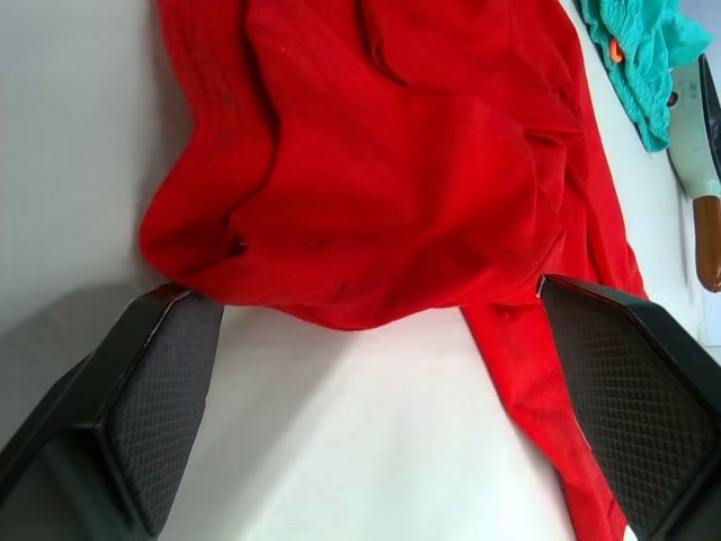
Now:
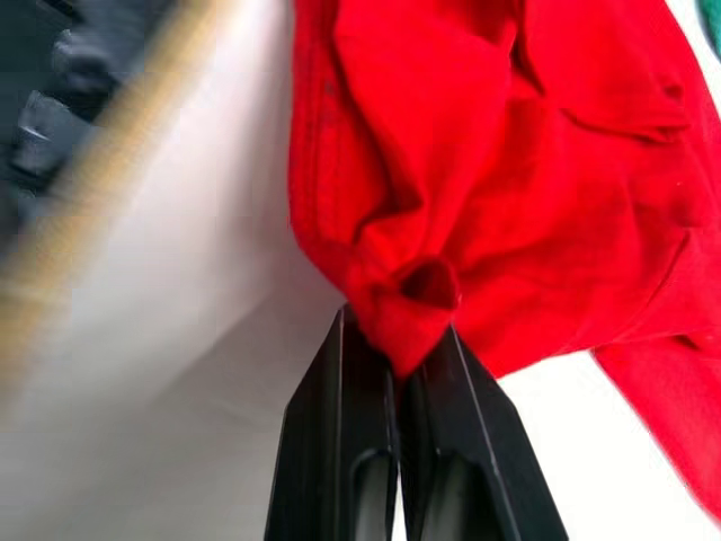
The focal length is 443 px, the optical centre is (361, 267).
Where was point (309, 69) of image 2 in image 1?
moved
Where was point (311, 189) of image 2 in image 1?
moved
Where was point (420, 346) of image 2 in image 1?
moved
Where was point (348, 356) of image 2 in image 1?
on the gripper
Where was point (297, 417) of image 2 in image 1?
on the gripper
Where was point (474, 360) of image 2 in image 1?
on the gripper
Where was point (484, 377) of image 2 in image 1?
on the gripper
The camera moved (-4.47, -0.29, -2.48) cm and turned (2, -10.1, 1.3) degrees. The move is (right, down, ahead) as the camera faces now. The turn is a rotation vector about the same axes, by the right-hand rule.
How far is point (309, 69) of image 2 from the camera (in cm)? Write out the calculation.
Same point in image 1: it moved, so can't triangulate
Depth: about 9.4 cm
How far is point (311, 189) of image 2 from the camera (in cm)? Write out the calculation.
Same point in image 1: it moved, so can't triangulate
Depth: about 8.8 cm
